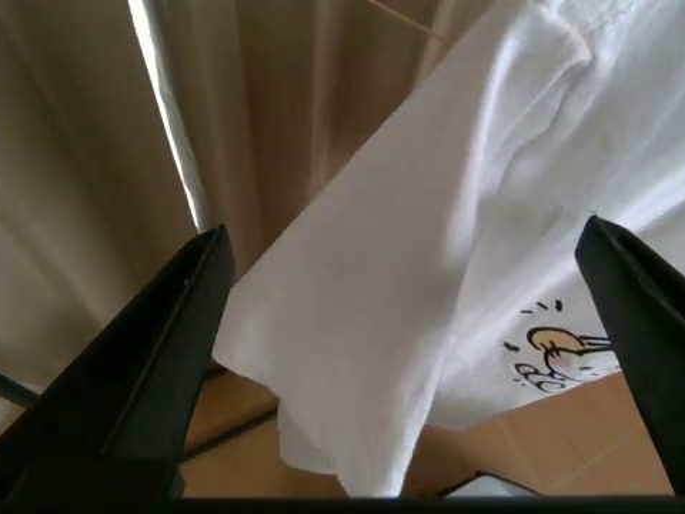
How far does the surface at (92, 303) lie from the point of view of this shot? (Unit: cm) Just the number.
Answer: 92.0
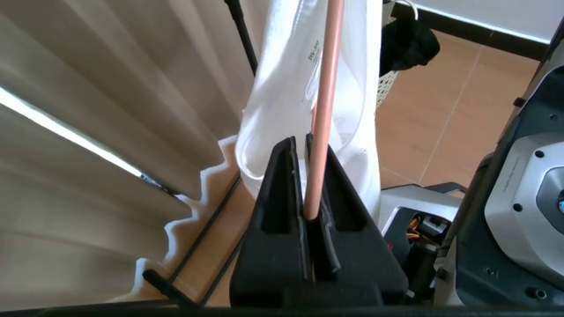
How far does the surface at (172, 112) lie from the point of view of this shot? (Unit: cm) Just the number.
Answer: 88.4
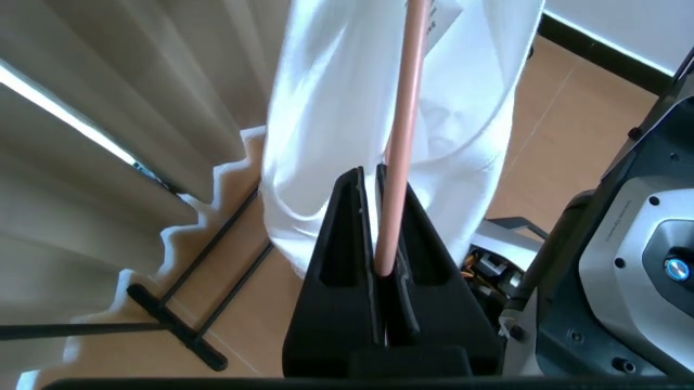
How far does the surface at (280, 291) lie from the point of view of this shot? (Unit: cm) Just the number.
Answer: 113.2
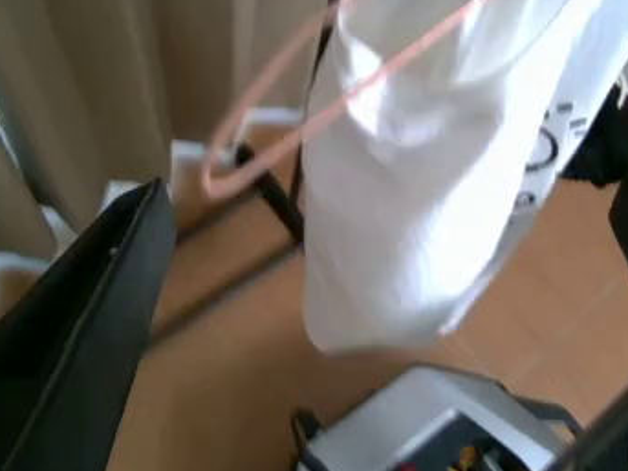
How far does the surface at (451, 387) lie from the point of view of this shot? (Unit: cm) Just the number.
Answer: 97.1
